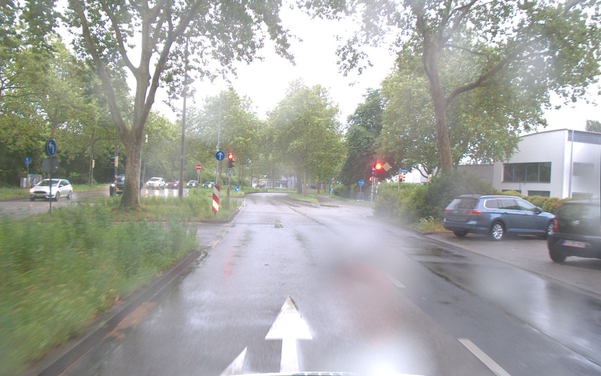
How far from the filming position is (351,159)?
6768 cm

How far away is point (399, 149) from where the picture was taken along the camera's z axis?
5908cm

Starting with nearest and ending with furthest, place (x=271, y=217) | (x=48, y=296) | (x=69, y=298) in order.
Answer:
(x=69, y=298)
(x=48, y=296)
(x=271, y=217)

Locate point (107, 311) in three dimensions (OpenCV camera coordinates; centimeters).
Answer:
(-208, 127, 533)

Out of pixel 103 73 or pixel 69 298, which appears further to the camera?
pixel 103 73

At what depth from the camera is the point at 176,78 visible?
24281 mm

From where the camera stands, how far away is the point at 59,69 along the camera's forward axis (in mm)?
44177

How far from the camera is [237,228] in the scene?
1994 centimetres

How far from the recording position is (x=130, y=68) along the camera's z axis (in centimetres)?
2057

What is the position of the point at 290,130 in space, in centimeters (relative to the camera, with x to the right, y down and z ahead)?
(-176, -639, 6195)

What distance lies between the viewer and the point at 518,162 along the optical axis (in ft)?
245

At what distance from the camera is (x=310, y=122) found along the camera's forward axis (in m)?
61.4

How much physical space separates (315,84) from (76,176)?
134 ft

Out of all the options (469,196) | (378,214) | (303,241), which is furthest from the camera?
(378,214)

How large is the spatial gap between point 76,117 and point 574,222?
151 feet

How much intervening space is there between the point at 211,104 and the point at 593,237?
5725cm

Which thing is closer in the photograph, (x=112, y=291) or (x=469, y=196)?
(x=112, y=291)

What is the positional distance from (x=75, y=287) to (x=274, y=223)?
14.1 m

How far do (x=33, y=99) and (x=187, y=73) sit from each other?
24378mm

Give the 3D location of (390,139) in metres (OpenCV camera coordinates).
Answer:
(9.86, -5.01, 58.48)

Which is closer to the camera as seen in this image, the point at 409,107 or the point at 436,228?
the point at 436,228

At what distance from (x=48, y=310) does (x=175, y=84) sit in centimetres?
2059

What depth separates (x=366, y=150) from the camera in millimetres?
70342
